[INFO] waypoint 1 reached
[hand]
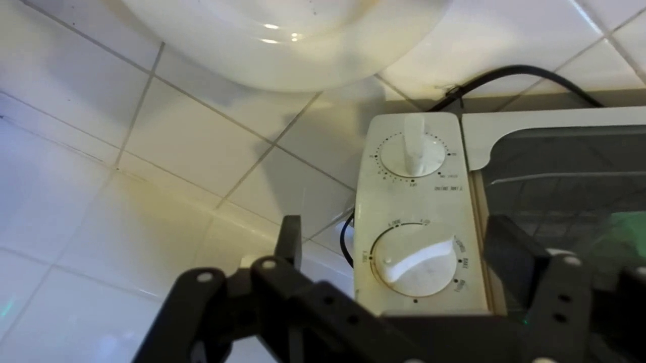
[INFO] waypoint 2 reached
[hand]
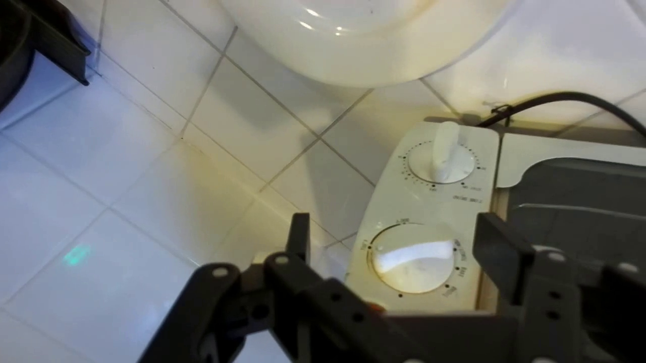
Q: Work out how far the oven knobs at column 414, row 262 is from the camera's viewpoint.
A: about 7.0 inches
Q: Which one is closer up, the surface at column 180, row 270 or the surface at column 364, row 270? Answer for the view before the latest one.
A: the surface at column 364, row 270
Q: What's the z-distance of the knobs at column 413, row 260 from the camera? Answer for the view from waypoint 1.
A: about 7.1 inches
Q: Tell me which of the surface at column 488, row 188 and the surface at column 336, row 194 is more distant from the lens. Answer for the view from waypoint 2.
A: the surface at column 336, row 194
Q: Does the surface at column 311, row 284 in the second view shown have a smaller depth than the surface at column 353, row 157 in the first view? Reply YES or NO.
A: YES
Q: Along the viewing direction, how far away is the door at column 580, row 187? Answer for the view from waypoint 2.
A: about 8.6 inches
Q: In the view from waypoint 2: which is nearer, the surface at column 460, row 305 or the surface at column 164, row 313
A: the surface at column 460, row 305
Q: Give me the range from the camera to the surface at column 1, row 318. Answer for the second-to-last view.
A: about 11.4 inches
